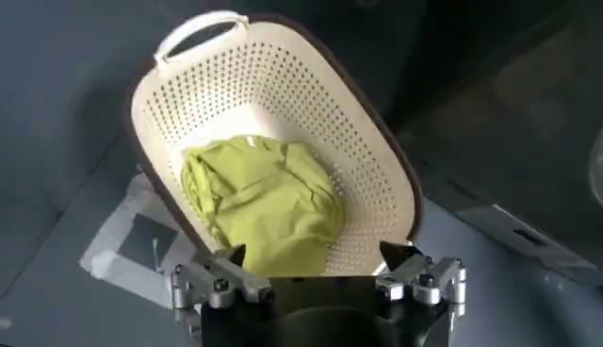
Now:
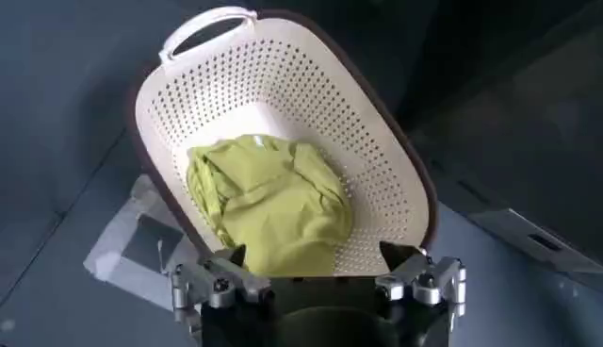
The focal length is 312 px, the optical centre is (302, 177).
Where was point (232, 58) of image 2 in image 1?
[225, 61]
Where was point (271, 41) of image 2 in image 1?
[262, 44]
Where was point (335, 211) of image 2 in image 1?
[327, 208]
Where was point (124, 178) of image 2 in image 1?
[120, 178]
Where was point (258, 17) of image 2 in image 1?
[249, 21]
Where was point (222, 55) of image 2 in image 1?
[215, 57]
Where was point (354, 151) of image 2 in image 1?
[344, 150]
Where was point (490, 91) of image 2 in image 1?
[471, 91]
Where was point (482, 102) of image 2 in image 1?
[465, 101]
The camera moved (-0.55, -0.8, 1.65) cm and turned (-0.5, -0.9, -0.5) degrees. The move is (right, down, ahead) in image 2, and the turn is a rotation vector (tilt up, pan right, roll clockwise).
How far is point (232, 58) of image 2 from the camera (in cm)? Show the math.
In image 1: (225, 61)
Lens distortion: small
With the camera's turn undone = (225, 61) rotated by (0.5, 0.9, 0.5) degrees = (231, 58)
Disparity in x = 231 - 232 = -1 px, too small to triangulate
Depth by eye: about 46.9 cm
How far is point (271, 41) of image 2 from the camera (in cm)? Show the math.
In image 1: (262, 44)
Lens distortion: small
With the camera's turn undone = (262, 44) rotated by (0.5, 0.9, 0.5) degrees = (268, 41)
Disparity in x = 268 - 271 = -3 px, too small to triangulate
Depth by eye: about 46.8 cm
